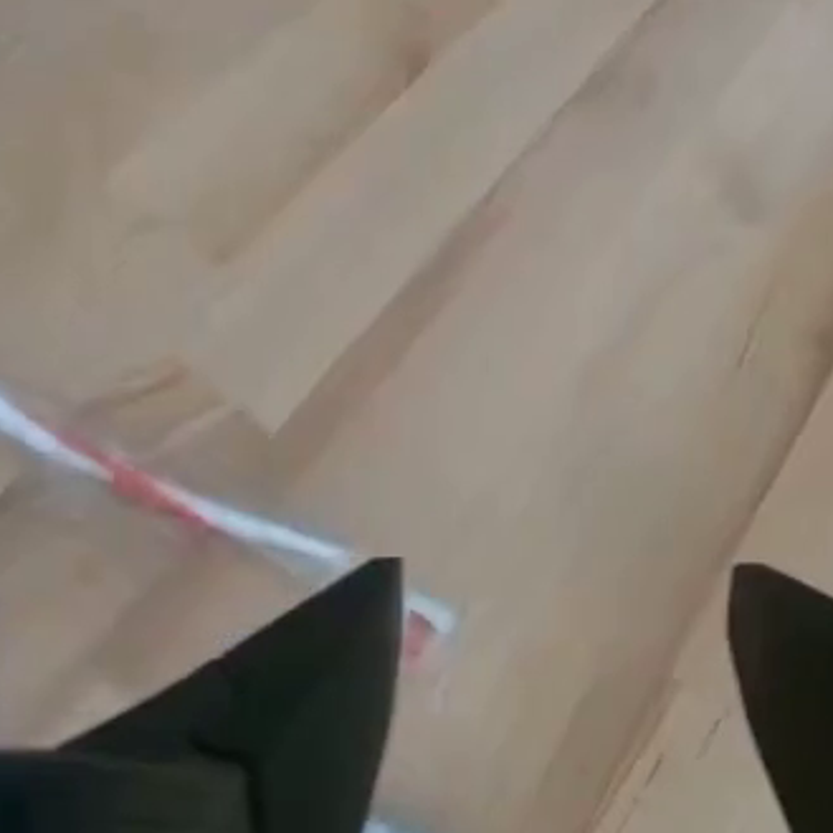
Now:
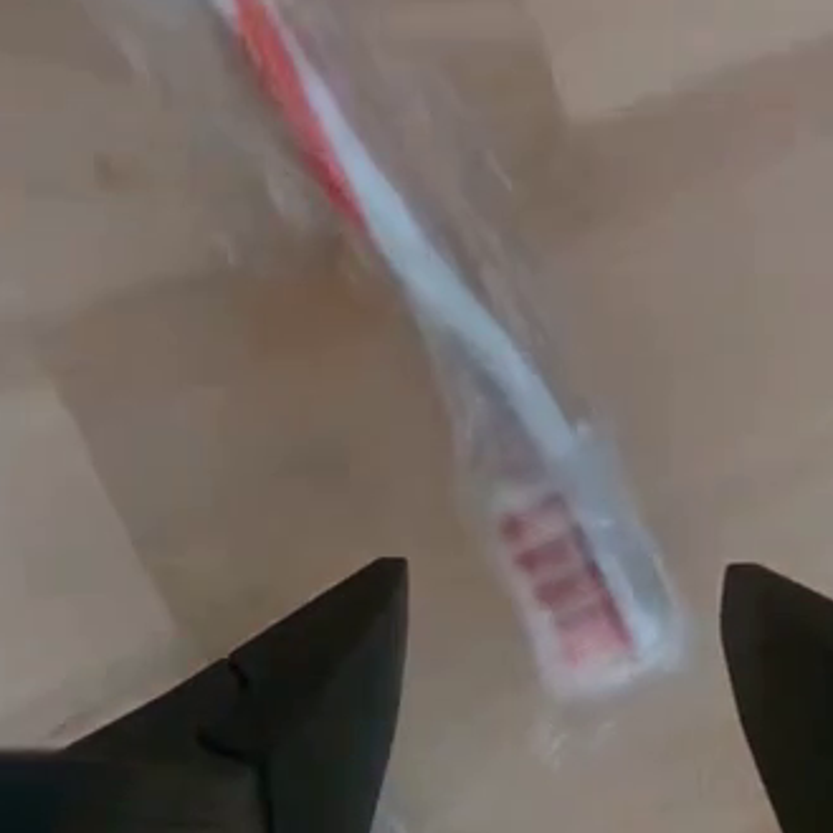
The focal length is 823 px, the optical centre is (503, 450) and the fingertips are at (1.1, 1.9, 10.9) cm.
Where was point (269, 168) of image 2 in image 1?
[157, 525]
